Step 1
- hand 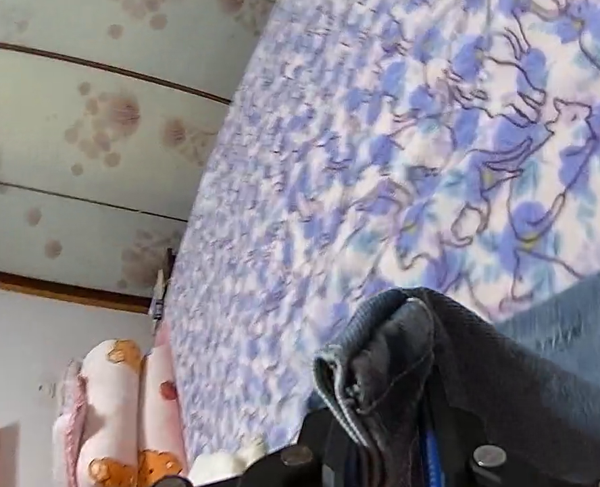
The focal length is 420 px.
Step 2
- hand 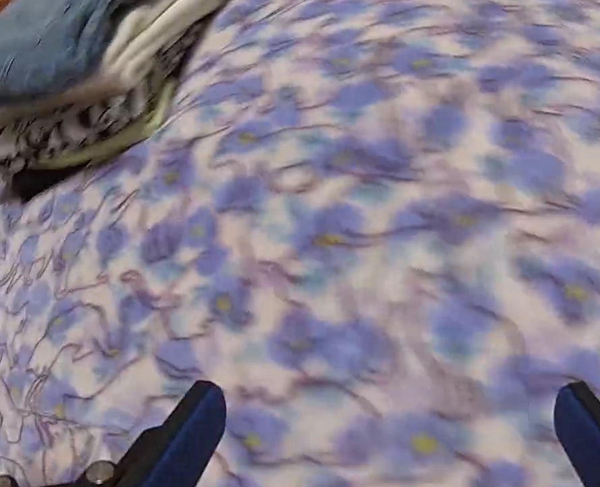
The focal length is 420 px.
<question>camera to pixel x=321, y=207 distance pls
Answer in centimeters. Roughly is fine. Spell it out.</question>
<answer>Thirty-two centimetres.</answer>
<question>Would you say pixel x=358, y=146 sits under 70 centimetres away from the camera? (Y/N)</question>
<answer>Y.</answer>
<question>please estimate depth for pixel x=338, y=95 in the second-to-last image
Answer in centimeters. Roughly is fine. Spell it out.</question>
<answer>Sixty-one centimetres.</answer>
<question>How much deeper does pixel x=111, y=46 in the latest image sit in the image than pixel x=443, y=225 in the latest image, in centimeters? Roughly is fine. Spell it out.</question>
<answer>Nine centimetres.</answer>
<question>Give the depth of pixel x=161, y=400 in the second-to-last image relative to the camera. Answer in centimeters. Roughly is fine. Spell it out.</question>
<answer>One hundred thirty-one centimetres.</answer>
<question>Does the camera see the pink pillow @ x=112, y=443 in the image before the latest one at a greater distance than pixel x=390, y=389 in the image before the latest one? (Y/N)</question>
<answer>Y.</answer>
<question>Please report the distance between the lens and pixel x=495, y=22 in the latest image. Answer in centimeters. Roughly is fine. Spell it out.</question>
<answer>Thirty-five centimetres.</answer>
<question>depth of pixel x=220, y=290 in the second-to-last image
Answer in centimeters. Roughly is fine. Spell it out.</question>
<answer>One hundred two centimetres.</answer>
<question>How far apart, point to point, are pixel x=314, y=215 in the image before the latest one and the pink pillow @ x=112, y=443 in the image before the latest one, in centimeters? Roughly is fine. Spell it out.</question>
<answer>One hundred one centimetres.</answer>
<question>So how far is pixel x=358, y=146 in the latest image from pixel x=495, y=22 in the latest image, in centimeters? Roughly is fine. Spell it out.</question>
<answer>Twenty-one centimetres.</answer>
